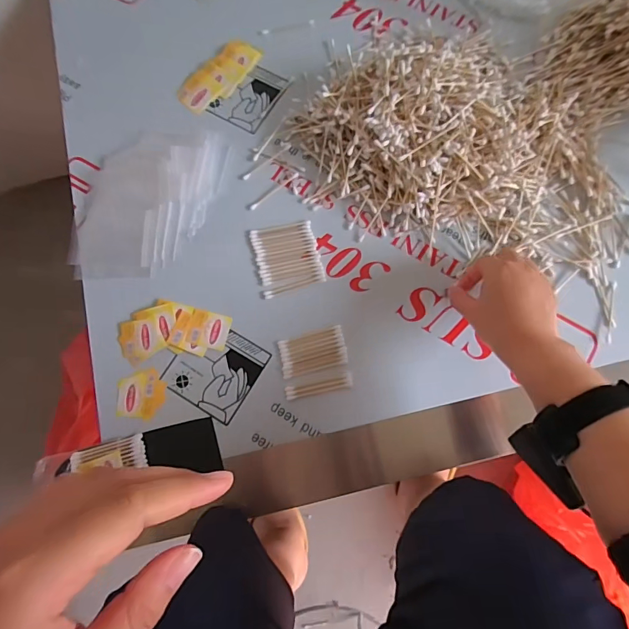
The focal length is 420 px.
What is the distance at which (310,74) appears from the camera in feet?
1.82

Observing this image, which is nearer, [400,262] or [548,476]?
[548,476]

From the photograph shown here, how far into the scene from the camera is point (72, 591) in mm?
152

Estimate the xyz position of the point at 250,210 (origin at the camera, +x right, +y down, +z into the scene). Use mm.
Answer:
(-76, -125, 504)

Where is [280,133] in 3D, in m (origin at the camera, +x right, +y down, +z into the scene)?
(-0.043, -0.229, 0.530)

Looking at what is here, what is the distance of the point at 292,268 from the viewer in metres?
0.48

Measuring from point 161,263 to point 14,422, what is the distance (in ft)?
2.69

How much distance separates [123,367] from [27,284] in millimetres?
747

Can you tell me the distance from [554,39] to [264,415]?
1.959ft

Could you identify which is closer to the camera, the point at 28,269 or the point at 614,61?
the point at 614,61

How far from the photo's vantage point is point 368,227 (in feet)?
1.62

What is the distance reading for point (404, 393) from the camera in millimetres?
448

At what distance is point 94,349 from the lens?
1.531ft

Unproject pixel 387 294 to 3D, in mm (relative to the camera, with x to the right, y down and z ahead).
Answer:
(83, -22, 473)

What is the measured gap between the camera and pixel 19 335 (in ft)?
3.35

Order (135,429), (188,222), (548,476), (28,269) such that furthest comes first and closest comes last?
(28,269) → (188,222) → (135,429) → (548,476)

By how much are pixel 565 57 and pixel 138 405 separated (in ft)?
2.18

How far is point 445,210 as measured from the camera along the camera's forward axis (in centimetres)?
47.2

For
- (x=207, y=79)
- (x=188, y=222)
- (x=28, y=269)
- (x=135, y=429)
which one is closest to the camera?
(x=135, y=429)

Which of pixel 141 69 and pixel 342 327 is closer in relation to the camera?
pixel 342 327

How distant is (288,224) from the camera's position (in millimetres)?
499

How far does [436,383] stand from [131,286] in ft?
1.19

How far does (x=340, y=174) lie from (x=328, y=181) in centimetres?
1.7
